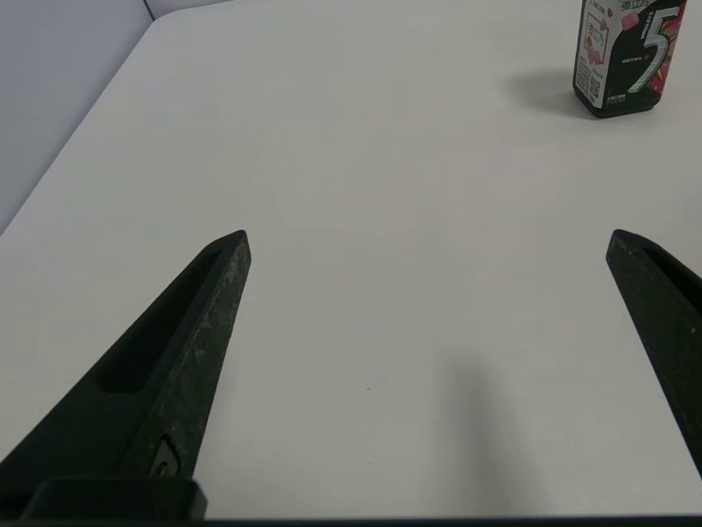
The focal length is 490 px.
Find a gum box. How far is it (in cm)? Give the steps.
Position in the image: (626, 47)
Opposite edges: (577, 40), (672, 52)
Apparent size = √((672 - 577)² + (52 - 40)²) = 96 px
Physical size ≈ 5.1 cm
Depth = focal length × physical size / apparent size = 490 × 5.1 / 96 = 26.0 cm
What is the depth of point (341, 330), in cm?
21.3
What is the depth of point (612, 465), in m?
0.159
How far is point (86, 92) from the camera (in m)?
0.422
